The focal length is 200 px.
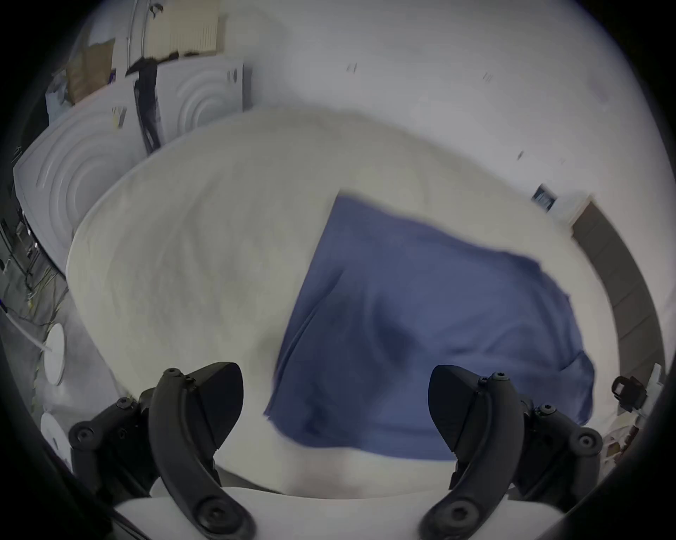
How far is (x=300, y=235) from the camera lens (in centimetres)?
26.9

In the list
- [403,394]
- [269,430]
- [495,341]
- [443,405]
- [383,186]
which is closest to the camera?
[443,405]

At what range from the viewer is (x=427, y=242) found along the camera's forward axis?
310 millimetres

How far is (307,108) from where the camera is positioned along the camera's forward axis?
874 mm

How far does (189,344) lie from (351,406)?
0.174m

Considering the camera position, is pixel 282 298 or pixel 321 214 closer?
pixel 282 298

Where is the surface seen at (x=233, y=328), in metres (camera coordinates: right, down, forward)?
(-0.108, 0.059, 0.184)

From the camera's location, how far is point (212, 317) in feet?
0.605

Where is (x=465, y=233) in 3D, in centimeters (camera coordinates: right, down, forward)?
(26.2, -7.8, 35.7)

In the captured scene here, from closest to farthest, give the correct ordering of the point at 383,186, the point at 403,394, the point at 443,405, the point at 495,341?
the point at 443,405
the point at 403,394
the point at 495,341
the point at 383,186

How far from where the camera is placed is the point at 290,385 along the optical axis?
163mm

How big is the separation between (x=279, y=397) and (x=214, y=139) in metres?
0.677

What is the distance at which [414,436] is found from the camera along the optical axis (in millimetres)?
150

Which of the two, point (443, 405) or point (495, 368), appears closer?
point (443, 405)

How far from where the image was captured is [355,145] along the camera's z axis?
51.7 cm

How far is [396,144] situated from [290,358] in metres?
0.753

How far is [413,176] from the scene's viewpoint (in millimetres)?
458

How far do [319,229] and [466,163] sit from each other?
0.979 m

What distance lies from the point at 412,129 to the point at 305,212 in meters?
0.920

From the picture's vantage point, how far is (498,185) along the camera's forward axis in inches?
28.77

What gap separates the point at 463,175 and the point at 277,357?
0.823 m

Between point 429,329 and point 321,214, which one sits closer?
point 429,329

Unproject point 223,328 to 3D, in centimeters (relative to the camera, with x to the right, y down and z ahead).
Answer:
(-11.9, 6.0, 18.1)
